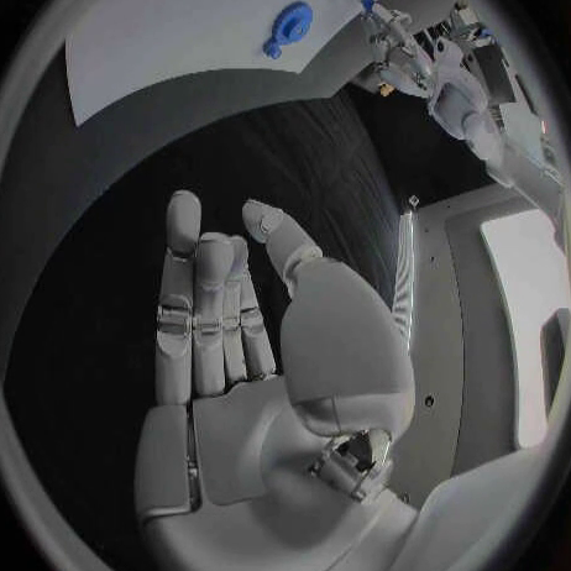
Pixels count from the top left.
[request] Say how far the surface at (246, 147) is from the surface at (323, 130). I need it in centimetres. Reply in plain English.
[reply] Going straight from the surface at (246, 147) to the surface at (323, 130) covers 77.3 centimetres.
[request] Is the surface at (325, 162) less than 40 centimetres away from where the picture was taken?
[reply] no
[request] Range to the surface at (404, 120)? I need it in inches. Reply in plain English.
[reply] In camera coordinates, the surface at (404, 120) has a depth of 55.6 inches.
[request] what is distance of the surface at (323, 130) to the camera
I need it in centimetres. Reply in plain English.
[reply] The z-distance from the camera to the surface at (323, 130) is 107.7 centimetres.
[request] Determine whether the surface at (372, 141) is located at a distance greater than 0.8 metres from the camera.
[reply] yes
